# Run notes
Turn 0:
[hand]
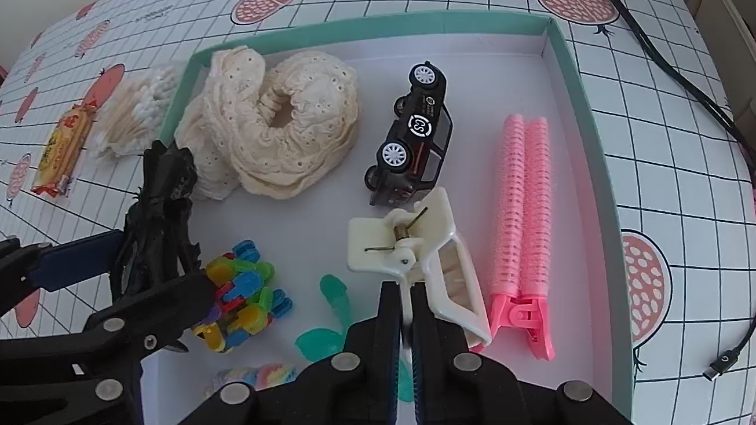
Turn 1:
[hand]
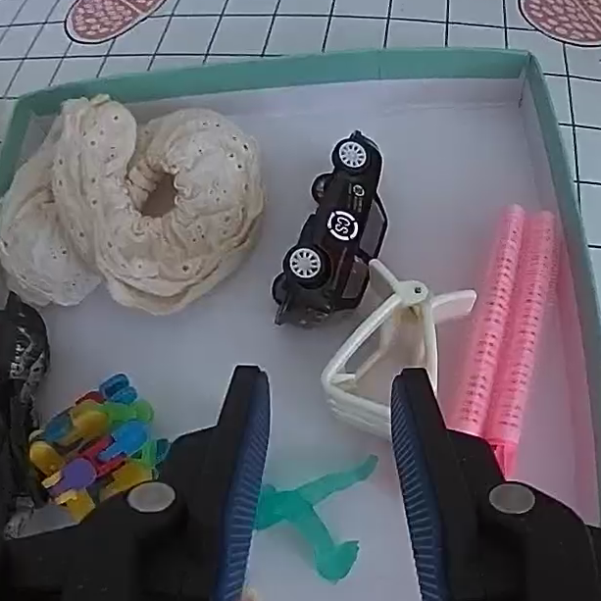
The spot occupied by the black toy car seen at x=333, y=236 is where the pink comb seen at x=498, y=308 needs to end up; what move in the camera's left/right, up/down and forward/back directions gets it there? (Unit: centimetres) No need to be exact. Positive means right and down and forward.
[-5, -2, 1]

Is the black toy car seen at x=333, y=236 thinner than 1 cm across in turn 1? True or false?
False

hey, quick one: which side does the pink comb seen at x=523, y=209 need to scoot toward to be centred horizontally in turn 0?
left

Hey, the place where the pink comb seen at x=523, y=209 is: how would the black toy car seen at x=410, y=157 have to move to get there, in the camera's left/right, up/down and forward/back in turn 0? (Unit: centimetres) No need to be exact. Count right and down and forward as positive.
[5, 2, -1]

